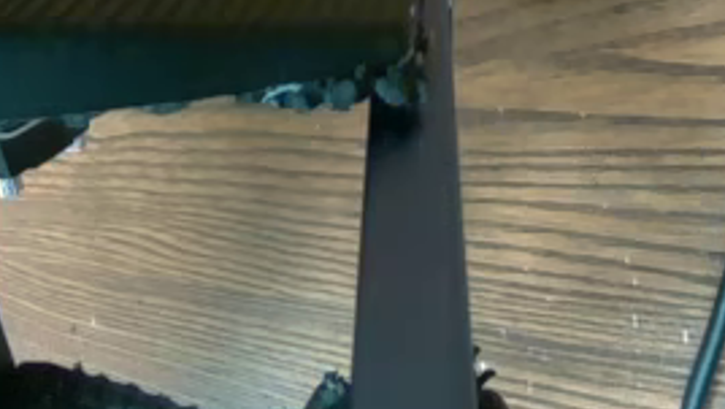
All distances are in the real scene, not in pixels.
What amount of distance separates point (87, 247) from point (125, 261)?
3.2cm

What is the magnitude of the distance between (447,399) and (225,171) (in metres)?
0.255

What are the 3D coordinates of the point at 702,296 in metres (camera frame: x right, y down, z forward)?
(0.077, 0.021, 0.196)

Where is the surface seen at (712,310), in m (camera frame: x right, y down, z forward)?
(0.078, 0.023, 0.193)

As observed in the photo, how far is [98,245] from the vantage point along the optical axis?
401 millimetres

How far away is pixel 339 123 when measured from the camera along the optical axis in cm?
26.8

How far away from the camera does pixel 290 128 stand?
0.936ft

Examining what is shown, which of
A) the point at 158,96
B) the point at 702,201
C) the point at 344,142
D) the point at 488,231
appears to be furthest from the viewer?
the point at 344,142

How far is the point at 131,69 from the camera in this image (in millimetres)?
70

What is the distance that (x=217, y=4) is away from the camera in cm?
7.4

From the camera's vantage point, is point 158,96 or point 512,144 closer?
point 158,96

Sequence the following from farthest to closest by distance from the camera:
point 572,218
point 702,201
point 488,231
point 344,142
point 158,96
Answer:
point 344,142 > point 488,231 > point 572,218 > point 702,201 > point 158,96

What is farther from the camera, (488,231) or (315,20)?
(488,231)

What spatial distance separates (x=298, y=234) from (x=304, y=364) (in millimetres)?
48

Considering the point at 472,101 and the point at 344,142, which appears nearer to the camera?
the point at 472,101

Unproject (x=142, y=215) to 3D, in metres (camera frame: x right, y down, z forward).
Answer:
(-0.088, 0.003, 0.367)

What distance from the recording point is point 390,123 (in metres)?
0.093

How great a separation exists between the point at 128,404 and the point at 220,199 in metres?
0.172

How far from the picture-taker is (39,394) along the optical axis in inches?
6.22

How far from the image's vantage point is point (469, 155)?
234 millimetres

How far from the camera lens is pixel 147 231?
1.201 ft

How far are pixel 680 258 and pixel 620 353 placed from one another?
0.032m

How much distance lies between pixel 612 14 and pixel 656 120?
2.6cm
